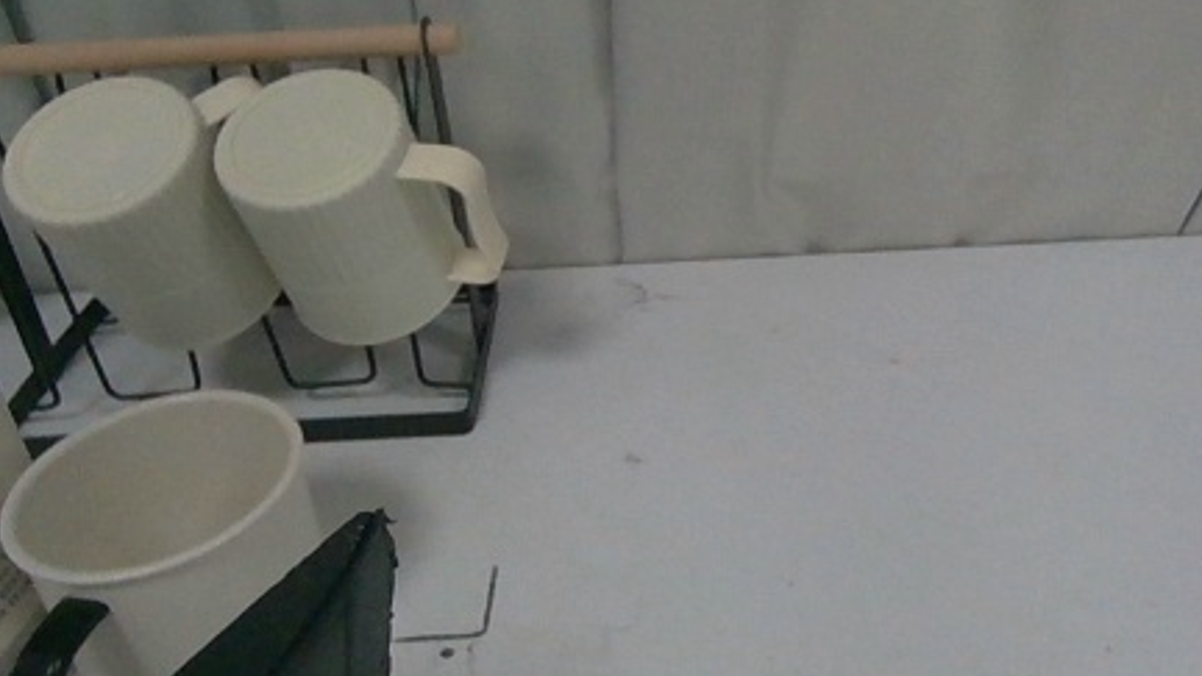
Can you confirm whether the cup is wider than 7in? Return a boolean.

false

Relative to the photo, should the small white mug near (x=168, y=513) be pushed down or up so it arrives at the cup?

up

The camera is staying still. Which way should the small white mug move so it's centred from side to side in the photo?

right

